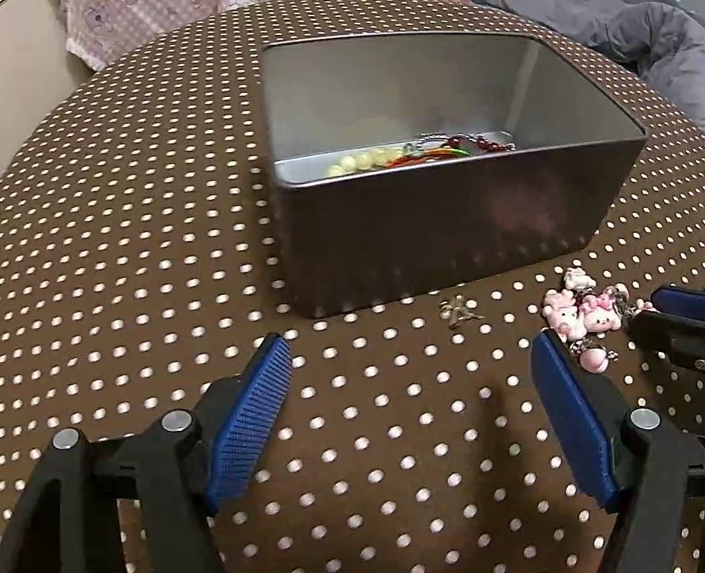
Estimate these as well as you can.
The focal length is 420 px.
> quick q: pixel (473, 419) under 0.06 meters from the cam? Reply YES or NO.
NO
> am i right that pixel (95, 304) is further from camera than pixel (293, 451)
Reply YES or NO.
YES
> Looking from the camera, how much further away is pixel (701, 153) than pixel (377, 66) (m)? Digits only.
0.061
> Taking depth into account, what's the distance between pixel (377, 66) and pixel (95, 304) (m)? Digits only.
0.164
> Which of the two, pixel (627, 466) or pixel (579, 89), is further from the camera?
pixel (579, 89)
> Measure the straight-line distance from pixel (473, 419) to pixel (701, 153). In m, please. Digits only.
0.291
